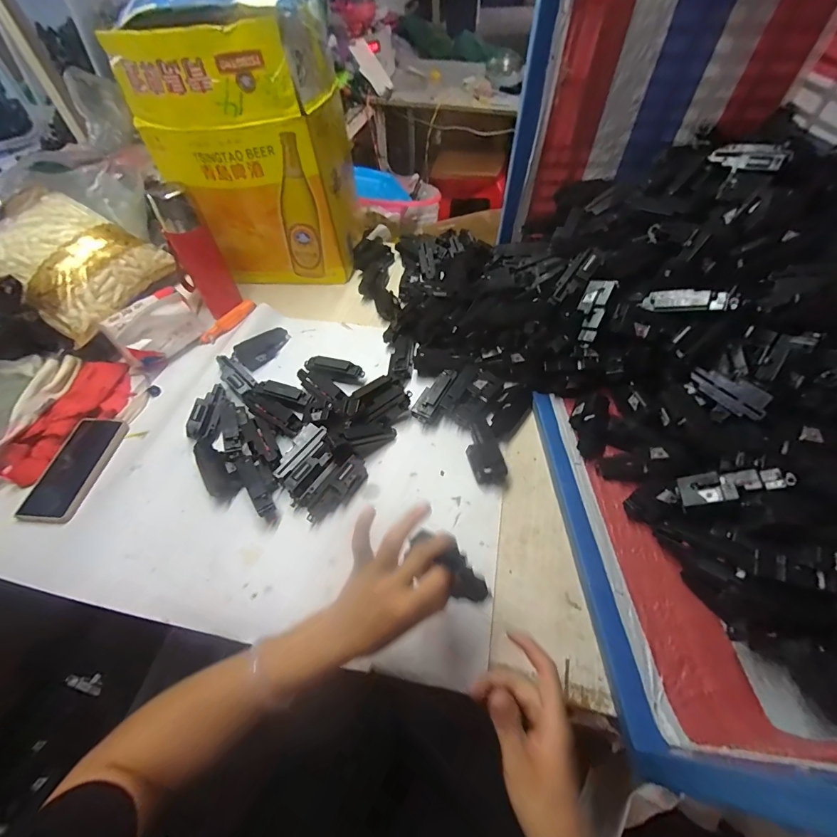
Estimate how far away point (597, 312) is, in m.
0.55
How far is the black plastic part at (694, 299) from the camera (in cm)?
49.9
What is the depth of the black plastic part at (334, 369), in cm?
66.3
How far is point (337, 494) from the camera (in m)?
0.51
